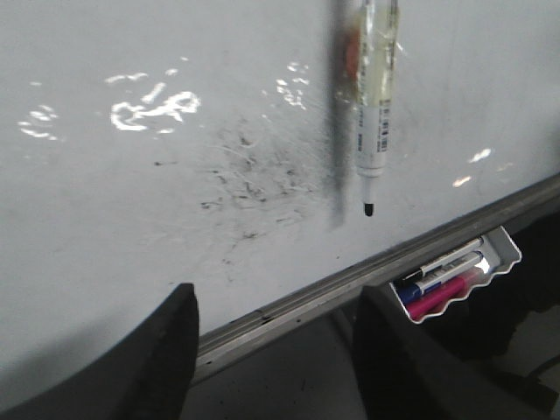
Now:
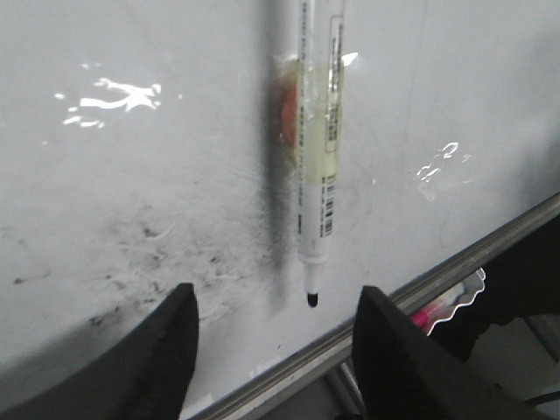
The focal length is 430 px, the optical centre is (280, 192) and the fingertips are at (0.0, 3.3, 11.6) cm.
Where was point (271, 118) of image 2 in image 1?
[337, 59]
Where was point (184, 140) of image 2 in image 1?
[271, 69]
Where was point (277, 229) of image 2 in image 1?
[338, 154]
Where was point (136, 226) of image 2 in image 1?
[235, 134]
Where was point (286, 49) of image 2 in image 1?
[351, 2]
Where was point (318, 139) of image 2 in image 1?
[377, 68]
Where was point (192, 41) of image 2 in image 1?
out of view
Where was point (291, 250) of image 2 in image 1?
[350, 174]
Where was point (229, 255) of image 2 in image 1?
[301, 171]
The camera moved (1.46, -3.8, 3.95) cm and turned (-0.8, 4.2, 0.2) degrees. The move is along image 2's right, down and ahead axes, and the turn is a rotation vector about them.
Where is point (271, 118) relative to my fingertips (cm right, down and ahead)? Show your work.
Same point in image 1: (337, 59)
Lens distortion: small
Without the rotation = (337, 59) rotated by (0.8, -4.2, -0.2) degrees = (305, 53)
Disparity in y = 53 − 118 = -65 px
Pixels from centre = 53 − 192 = -139 px
Depth = (focal length × move down − pixels from centre × move ahead) ÷ disparity = (430 × (-3.8) − (-139) × 3.95) ÷ (-65) = (-1634 − (-549.05)) ÷ (-65) = -1084.95 ÷ (-65) = 16.7 cm
Right of the camera = (x − centre x) × depth ÷ focal length = (271 − 280) × 16.7 ÷ 430 = -0.3 cm
Down from the camera = (y − centre y) × depth ÷ focal length = (118 − 192) × 16.7 ÷ 430 = -2.9 cm
Offset = (right, down, depth) − fingertips = (-0.3, -2.9, 16.7) − (0.0, 3.3, 11.6) = (-0.3, -6.2, 5.1) cm
Between the fingers? no
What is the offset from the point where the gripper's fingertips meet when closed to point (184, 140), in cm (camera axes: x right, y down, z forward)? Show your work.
Same point in image 1: (271, 69)
Lens distortion: small
Without the rotation = (271, 69) rotated by (0.8, -4.2, -0.2) degrees = (239, 62)
Disparity in y = 62 − 140 = -78 px
Pixels from centre = 62 − 192 = -130 px
Depth = (focal length × move down − pixels from centre × move ahead) ÷ disparity = (430 × (-3.8) − (-130) × 3.95) ÷ (-78) = (-1634 − (-513.5)) ÷ (-78) = -1120.5 ÷ (-78) = 14.4 cm
Right of the camera = (x − centre x) × depth ÷ focal length = (184 − 280) × 14.4 ÷ 430 = -3.2 cm
Down from the camera = (y − centre y) × depth ÷ focal length = (140 − 192) × 14.4 ÷ 430 = -1.7 cm
Offset = (right, down, depth) − fingertips = (-3.2, -1.7, 14.4) − (0.0, 3.3, 11.6) = (-3.2, -5.0, 2.8) cm
Between the fingers? no
